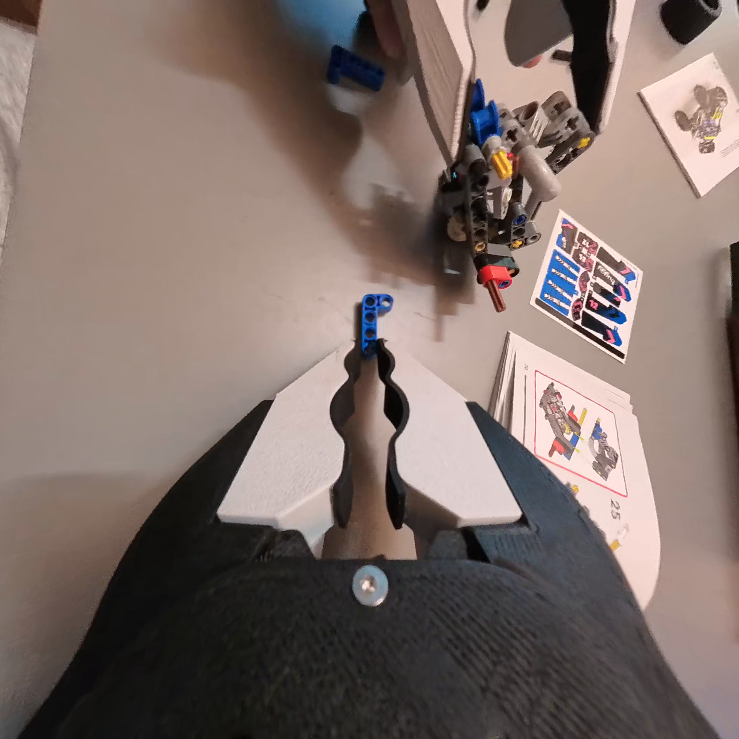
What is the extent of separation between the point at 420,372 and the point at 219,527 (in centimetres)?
7.2

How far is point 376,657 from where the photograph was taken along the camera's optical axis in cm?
4.2

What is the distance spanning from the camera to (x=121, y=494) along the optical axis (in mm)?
119

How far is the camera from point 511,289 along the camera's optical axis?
193 millimetres

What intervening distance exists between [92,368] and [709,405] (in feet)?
1.261

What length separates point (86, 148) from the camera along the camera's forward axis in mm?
131

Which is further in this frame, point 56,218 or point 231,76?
point 231,76

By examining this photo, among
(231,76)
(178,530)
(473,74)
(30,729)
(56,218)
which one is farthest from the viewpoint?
(231,76)

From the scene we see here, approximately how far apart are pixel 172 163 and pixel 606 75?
17.7 centimetres

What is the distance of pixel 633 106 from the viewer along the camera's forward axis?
259mm

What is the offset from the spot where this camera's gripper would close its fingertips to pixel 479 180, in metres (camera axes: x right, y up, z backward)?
(0.040, 0.055, 0.039)

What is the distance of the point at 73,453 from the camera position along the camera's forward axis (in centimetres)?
11.6

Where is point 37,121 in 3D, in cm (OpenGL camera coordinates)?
(-13.6, 10.2, -12.7)

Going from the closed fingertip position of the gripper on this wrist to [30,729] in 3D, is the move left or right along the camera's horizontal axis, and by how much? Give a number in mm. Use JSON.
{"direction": "left", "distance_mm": 43}

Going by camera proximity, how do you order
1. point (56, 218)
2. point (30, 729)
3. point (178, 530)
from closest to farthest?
1. point (30, 729)
2. point (178, 530)
3. point (56, 218)

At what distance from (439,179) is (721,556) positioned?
1.048 feet

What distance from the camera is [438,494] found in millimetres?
68

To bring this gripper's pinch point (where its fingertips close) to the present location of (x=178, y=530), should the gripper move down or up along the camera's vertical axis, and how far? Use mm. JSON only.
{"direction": "down", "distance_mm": 46}

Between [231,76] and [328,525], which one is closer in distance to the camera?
[328,525]

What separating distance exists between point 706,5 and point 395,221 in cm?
40.5

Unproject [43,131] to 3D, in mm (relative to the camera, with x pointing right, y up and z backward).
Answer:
(-134, 98, -127)

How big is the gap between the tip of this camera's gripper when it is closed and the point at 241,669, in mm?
125

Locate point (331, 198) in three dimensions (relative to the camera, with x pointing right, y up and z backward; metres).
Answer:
(-0.020, 0.090, -0.163)

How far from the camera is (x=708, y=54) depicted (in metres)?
0.296

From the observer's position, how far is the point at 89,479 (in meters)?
0.116

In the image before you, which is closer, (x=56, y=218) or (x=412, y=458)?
(x=412, y=458)
